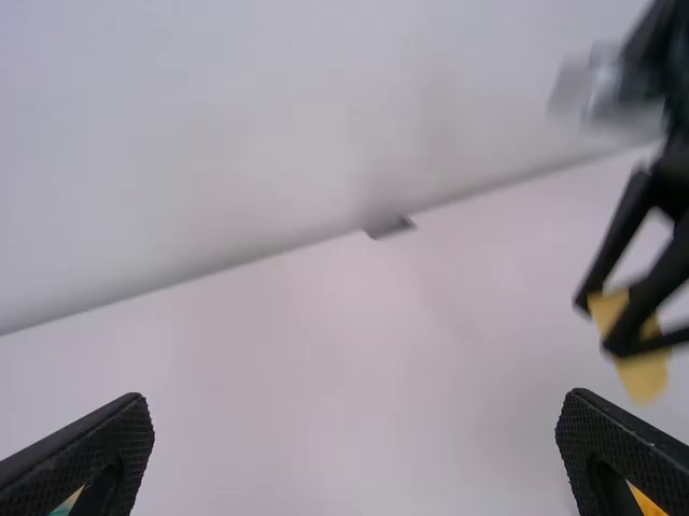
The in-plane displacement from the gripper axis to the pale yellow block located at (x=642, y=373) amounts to 13.4 centimetres right and 6.0 centimetres down.
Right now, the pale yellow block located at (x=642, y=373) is 16.8 centimetres from the gripper tips.
